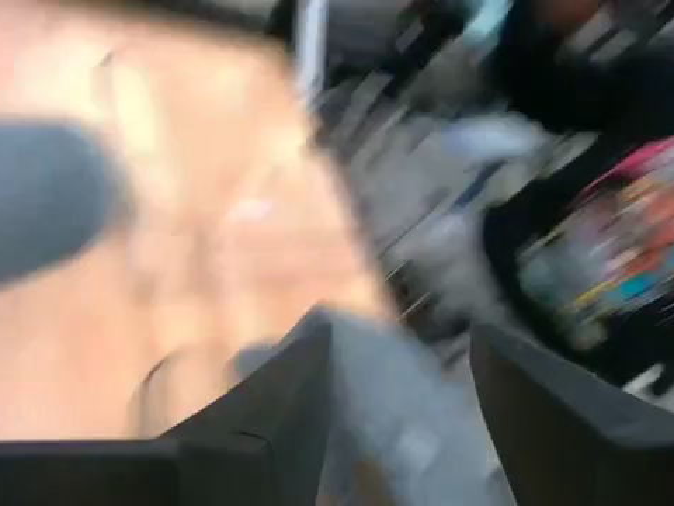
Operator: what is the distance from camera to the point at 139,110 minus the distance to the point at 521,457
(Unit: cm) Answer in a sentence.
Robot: The point at 139,110 is farther by 39.6 cm.
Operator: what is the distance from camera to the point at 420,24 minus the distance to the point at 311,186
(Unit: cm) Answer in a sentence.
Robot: The point at 420,24 is farther by 19.9 cm.
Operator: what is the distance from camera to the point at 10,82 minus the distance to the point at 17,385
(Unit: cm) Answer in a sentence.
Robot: The point at 10,82 is farther by 13.7 cm.
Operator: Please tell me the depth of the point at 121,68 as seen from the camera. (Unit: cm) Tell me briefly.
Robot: Maybe 50.1 cm.
